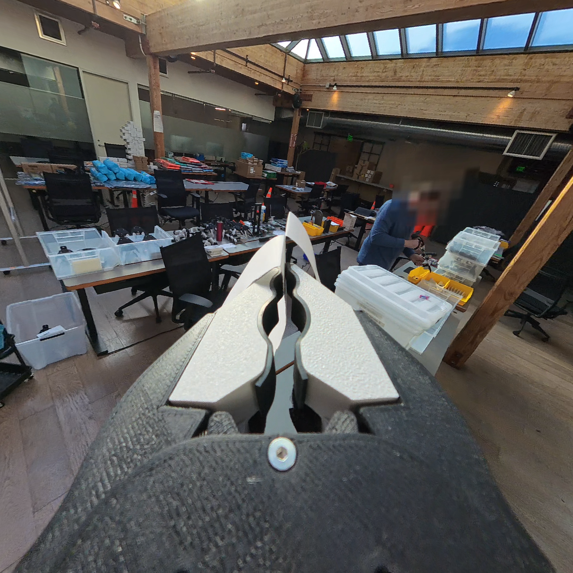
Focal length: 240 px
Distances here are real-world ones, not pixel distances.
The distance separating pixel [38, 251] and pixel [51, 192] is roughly 0.8 m.
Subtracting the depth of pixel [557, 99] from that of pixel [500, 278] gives -2.4 m.
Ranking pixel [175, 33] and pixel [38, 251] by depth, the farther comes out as pixel [175, 33].
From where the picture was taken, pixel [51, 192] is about 3.0 m away.
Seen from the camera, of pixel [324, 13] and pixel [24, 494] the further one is pixel [324, 13].
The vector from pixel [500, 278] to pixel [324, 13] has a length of 3.2 m.
